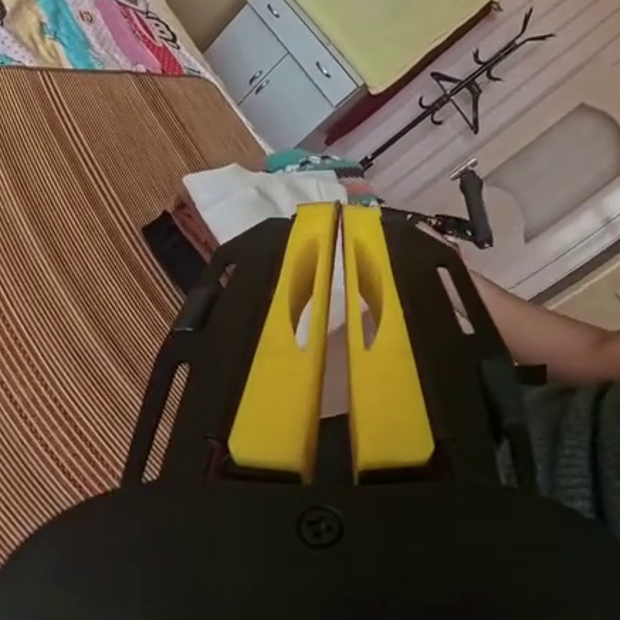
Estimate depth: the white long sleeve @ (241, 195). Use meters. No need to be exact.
0.45m.
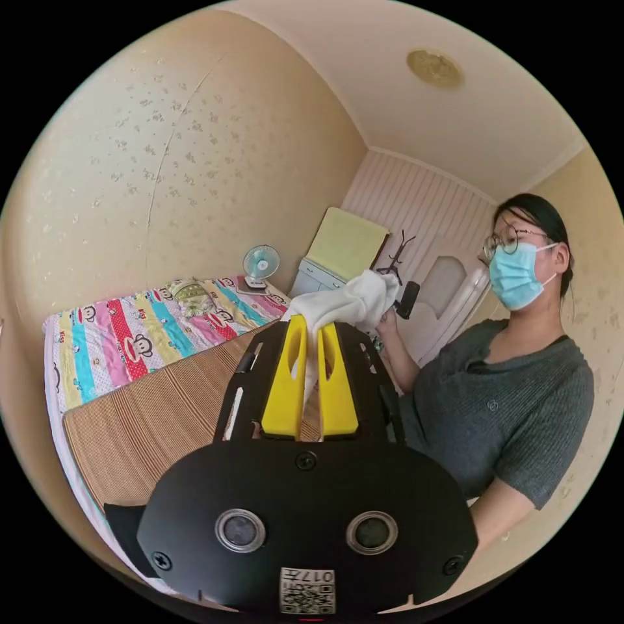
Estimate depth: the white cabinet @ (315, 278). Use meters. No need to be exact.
2.32m.
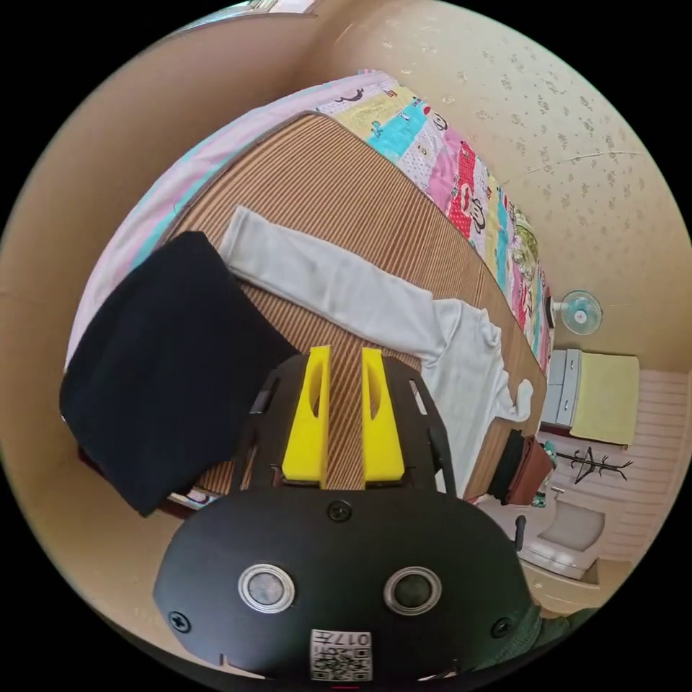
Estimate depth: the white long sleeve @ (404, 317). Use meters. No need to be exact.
0.33m.
